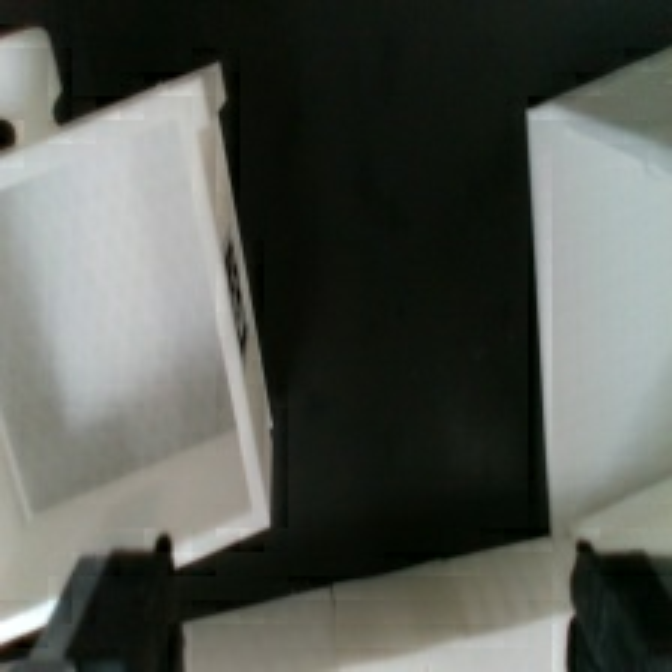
Question: How much is the distance from the spot at (514, 496) to the case @ (616, 271) in centimeters?
Answer: 7

Question: What's the depth of the pale strip @ (361, 586) in this frame in centimeters?
Answer: 22

Question: Where in the image can you see any tray?
Answer: (121, 301)

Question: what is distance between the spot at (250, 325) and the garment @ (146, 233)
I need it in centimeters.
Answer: Can't see any garment

